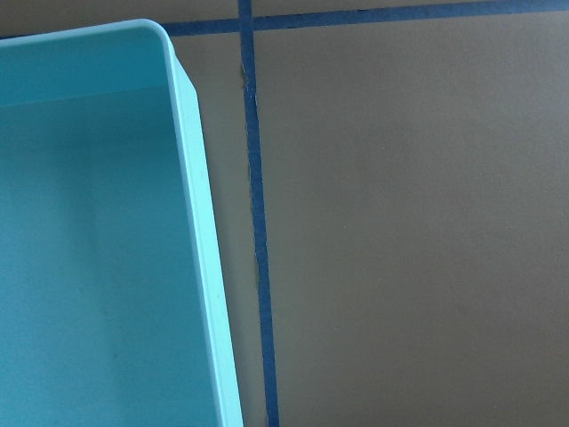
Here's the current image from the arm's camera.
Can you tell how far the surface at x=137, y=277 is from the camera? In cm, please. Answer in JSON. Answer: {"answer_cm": 33.2}
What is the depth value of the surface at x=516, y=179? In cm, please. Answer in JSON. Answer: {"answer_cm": 32.5}
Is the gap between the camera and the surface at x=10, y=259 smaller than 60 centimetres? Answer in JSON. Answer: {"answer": true}
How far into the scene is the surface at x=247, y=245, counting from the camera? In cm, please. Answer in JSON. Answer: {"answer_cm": 33.2}
